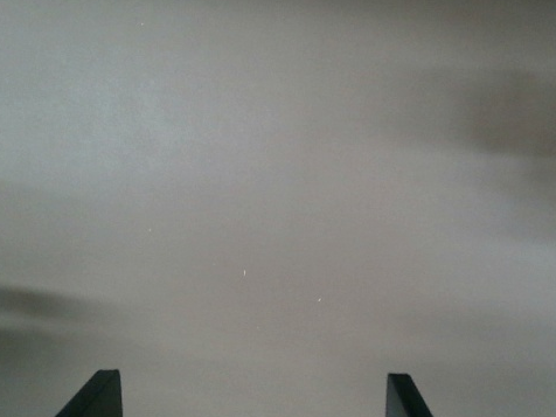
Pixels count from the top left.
Q1. camera to the spot at pixel 196,14 distance pls
Use centimetres. Round it. Answer in JSON.
A1. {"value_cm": 55}

Q2. Give an estimate of the distance between the spot at pixel 353,116 and the spot at pixel 520,78. Use centimetres. Round it. Answer in JSON.
A2. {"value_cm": 20}

Q3. Taking 70 cm as the threshold, is the spot at pixel 353,116 beyond it from the camera? Answer in JSON.
A3. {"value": false}

Q4. From where this photo was taken, how far away is the spot at pixel 277,19? Use centimetres. Round it. Answer in JSON.
A4. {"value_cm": 54}

